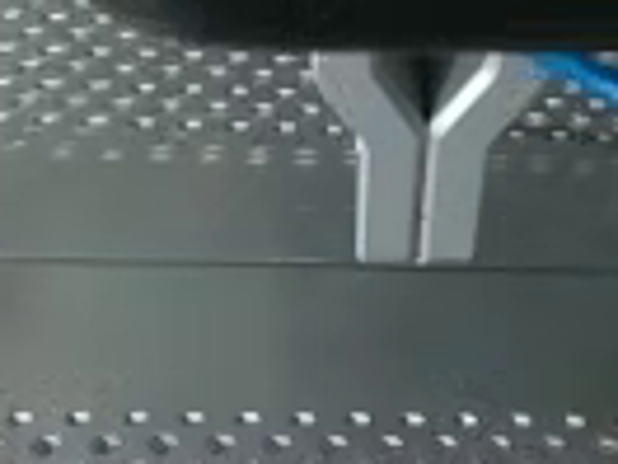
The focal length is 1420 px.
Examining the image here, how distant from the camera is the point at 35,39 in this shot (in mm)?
609

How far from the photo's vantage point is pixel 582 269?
0.569 meters

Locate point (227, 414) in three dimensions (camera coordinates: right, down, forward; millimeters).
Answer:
(-29, 65, 508)

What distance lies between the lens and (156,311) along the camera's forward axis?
0.531m

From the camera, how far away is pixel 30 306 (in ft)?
1.724

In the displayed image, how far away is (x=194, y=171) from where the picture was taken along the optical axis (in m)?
0.575

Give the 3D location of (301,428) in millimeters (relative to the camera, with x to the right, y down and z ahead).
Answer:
(-2, 70, 509)

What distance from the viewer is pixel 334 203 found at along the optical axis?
1.879 ft

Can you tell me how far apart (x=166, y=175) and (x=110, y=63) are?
66mm

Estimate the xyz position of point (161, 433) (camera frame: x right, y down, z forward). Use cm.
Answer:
(-5.1, 7.0, 50.1)

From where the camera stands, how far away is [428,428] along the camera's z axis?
1.689 feet

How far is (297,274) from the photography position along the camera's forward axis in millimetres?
549

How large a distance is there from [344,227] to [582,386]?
0.363ft

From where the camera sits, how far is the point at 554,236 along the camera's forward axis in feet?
1.892
